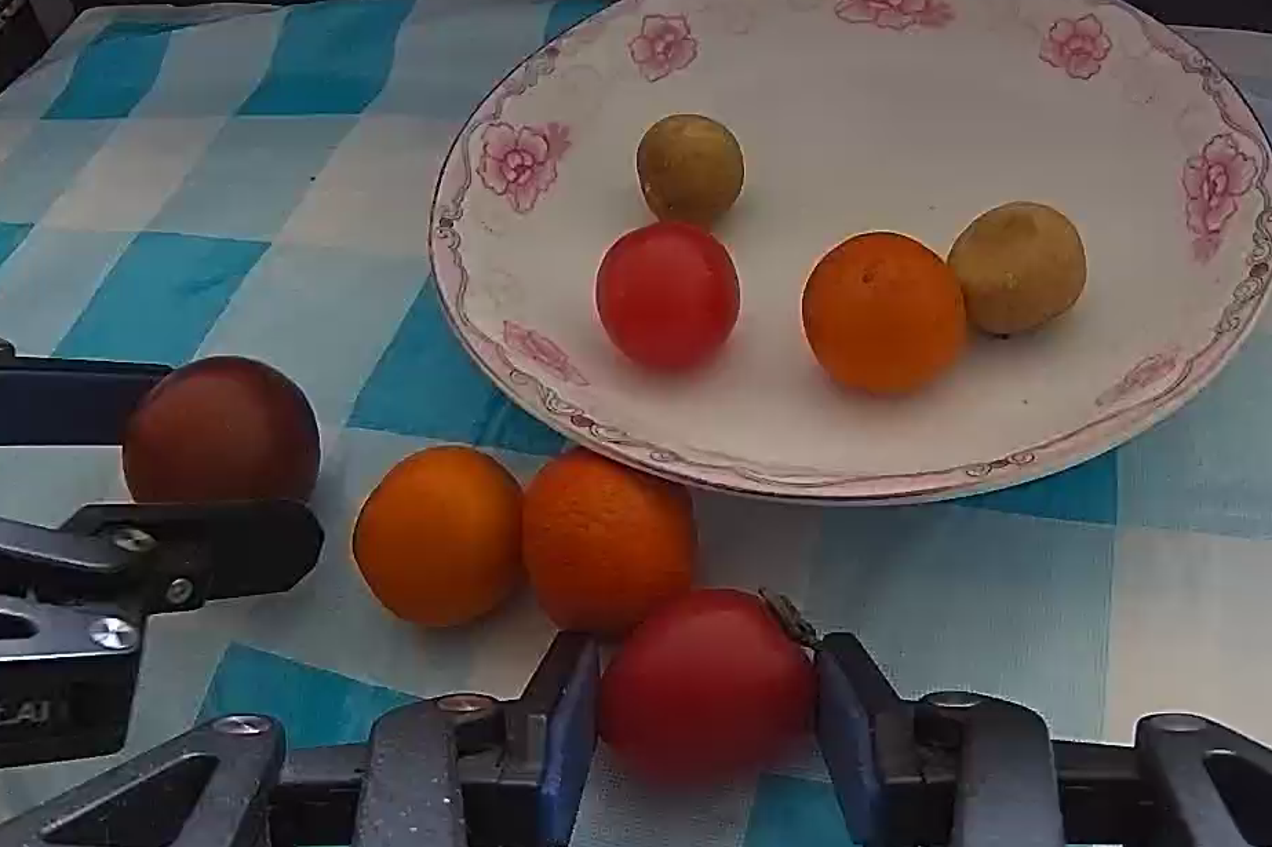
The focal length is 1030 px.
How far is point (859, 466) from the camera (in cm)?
17.6
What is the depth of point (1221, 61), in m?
0.247
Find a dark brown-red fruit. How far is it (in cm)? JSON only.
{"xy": [222, 429], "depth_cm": 17.6}
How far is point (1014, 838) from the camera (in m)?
0.071
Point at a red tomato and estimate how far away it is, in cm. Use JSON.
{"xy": [707, 687], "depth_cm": 14.2}
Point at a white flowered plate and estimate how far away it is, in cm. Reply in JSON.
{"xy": [1238, 295], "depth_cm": 16.3}
